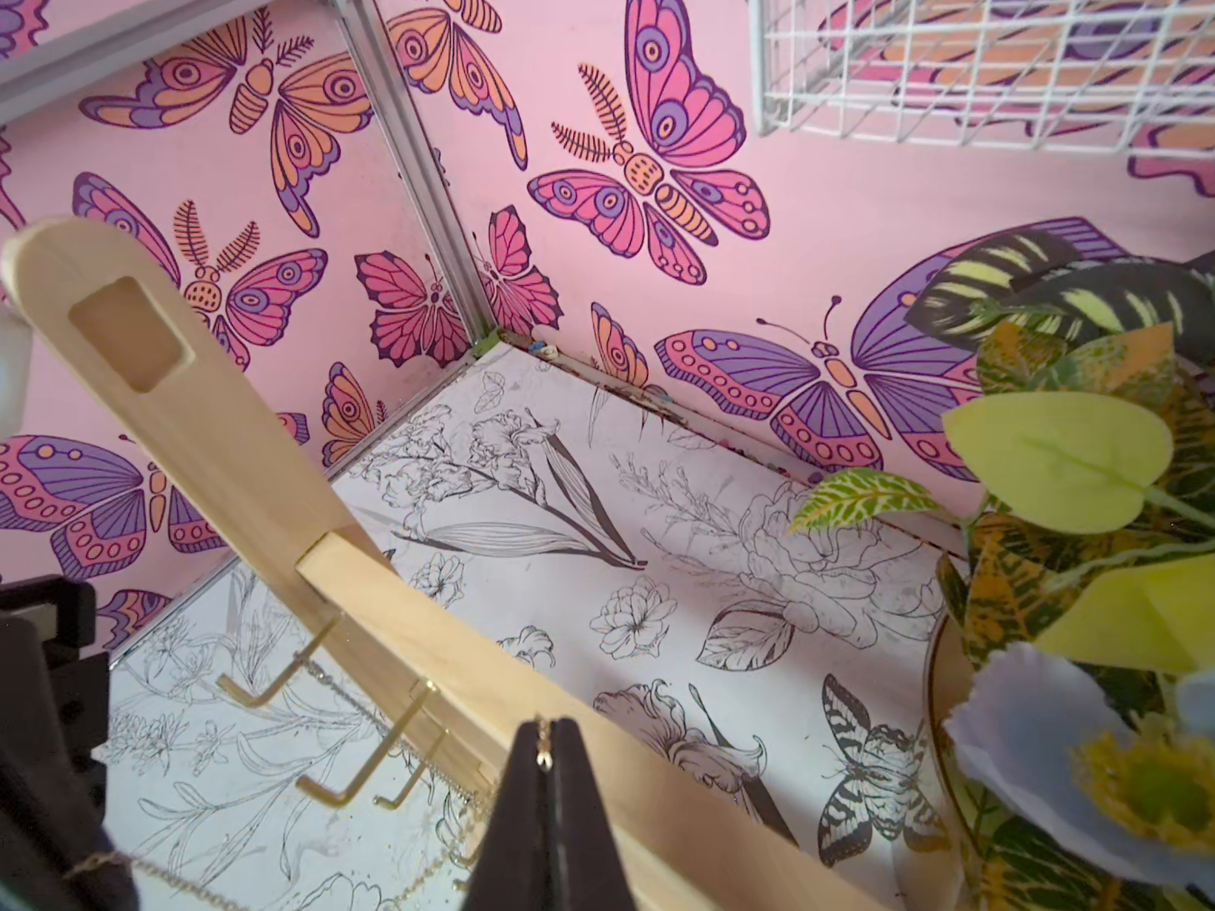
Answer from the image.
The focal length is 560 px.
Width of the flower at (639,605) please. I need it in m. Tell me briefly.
The flower at (639,605) is approximately 0.048m in width.
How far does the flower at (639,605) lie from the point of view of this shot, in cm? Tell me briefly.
From where the picture was taken, the flower at (639,605) is about 42.6cm away.
